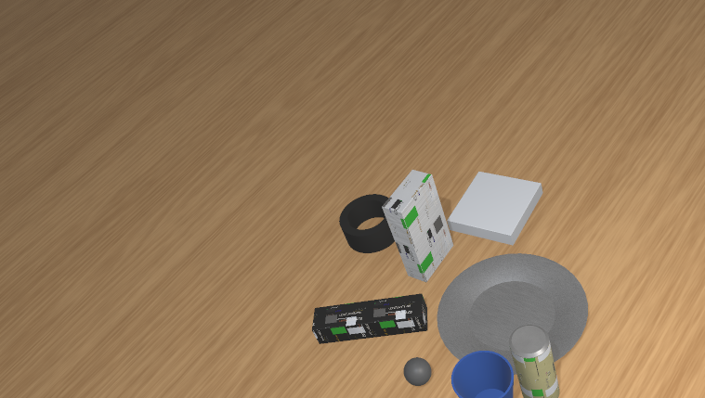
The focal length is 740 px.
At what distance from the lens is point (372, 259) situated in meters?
1.363

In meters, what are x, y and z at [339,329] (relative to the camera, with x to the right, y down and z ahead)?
(-0.021, 0.216, 1.225)

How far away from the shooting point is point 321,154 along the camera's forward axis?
5.360ft

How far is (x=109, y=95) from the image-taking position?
213.0 centimetres

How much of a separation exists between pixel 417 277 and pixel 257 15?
47.82 inches

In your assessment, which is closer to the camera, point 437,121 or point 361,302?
point 361,302

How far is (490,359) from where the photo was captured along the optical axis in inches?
41.78

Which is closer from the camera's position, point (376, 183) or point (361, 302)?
point (361, 302)

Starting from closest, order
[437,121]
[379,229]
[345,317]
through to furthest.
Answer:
[345,317]
[379,229]
[437,121]

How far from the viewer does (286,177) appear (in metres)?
1.612

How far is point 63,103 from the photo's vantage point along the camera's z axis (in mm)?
2177

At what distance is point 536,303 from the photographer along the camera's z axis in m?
1.182

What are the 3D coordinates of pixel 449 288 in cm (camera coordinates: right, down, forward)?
(16.2, 15.1, 124.0)

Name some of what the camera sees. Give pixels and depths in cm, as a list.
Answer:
- can (534, 365): 98.3 cm
- cup (485, 385): 109.5 cm
- ball (417, 371): 111.6 cm

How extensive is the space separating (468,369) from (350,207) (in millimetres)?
444

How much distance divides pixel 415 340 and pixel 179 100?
42.65 inches

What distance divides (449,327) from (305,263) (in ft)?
1.115

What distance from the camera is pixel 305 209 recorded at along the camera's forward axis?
151.9 centimetres
